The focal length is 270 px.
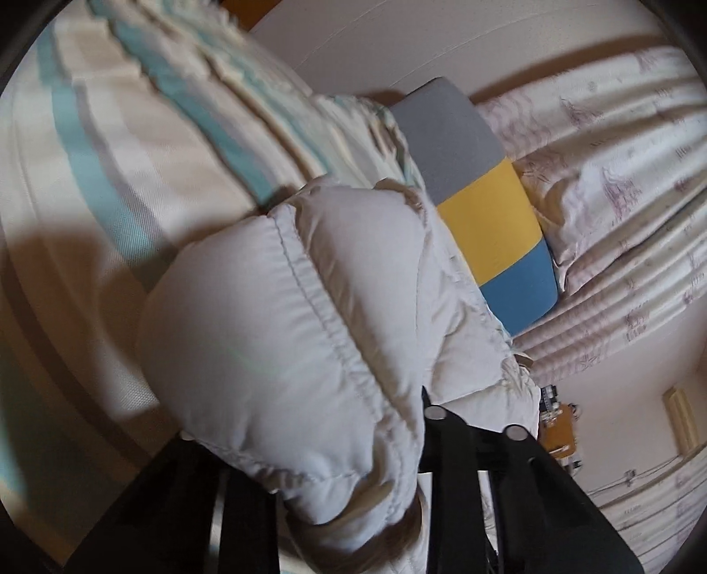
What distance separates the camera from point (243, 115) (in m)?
0.19

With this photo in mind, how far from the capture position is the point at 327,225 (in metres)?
0.09

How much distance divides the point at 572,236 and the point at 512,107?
1.956ft

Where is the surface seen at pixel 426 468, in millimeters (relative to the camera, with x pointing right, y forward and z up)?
(22, 69, -52)

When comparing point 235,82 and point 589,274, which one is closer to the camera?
point 235,82

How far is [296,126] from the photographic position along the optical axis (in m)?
0.26

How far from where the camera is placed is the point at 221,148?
0.16 m

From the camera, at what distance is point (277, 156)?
20.9 centimetres

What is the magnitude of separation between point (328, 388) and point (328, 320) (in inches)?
0.78

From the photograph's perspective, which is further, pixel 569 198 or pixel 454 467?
pixel 569 198

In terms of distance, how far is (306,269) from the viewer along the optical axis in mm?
83

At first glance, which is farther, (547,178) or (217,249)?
(547,178)

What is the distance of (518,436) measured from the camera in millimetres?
64

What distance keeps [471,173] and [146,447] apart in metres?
1.01

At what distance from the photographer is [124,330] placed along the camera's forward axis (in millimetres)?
80

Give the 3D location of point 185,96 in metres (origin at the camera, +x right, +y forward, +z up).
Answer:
(-0.135, 0.143, 0.160)

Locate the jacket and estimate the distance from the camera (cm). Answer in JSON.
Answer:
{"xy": [274, 336], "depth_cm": 6.7}

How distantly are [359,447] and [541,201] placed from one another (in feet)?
4.04
